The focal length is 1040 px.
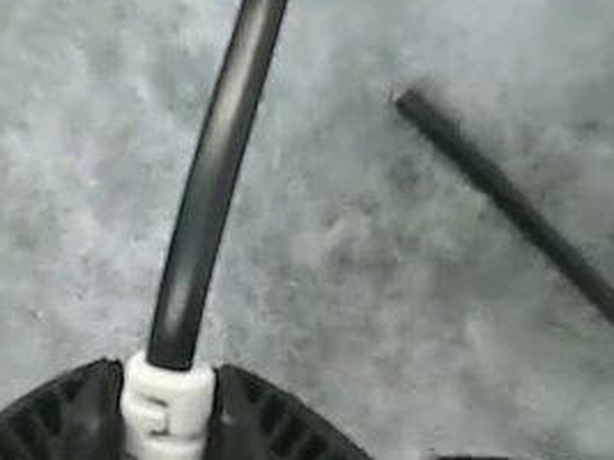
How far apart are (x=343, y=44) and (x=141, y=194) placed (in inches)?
1.50

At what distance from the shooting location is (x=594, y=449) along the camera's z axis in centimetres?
17.3

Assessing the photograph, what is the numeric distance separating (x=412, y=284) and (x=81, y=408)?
0.06 metres

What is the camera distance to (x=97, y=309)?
162 mm

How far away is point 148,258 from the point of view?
0.16 metres

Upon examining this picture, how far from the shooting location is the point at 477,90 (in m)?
0.16

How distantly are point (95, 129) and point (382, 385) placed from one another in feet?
0.20

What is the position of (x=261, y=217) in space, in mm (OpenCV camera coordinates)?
(-7, -2, 161)

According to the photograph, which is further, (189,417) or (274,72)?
(274,72)

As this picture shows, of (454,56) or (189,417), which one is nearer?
(189,417)

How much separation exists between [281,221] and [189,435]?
4.5 cm

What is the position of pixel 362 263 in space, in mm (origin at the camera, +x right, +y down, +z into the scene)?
(9, 5, 164)

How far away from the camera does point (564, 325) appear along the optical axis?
168 mm

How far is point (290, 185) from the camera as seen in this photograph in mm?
160

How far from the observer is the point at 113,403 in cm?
12.4

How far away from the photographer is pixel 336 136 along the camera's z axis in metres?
0.16

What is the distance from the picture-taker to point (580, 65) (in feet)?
0.53

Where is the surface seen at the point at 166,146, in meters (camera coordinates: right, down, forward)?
(-0.021, -0.013, 0.158)
